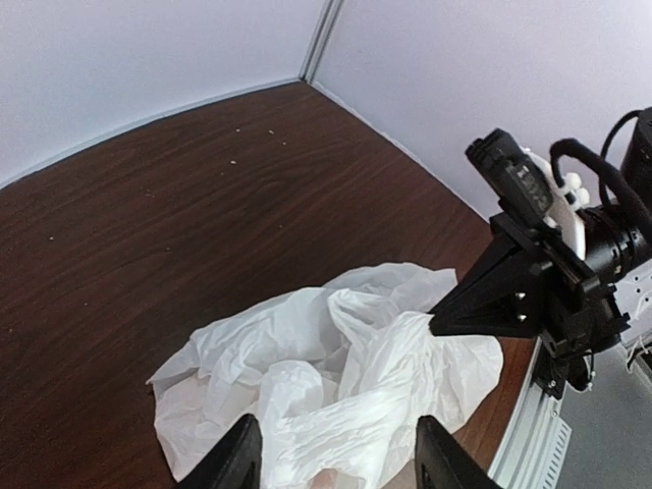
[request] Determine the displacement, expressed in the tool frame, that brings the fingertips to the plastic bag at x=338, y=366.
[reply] right: 1 millimetre, down: 75 millimetres, forward: 111 millimetres
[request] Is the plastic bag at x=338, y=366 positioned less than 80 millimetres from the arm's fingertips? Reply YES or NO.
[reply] NO
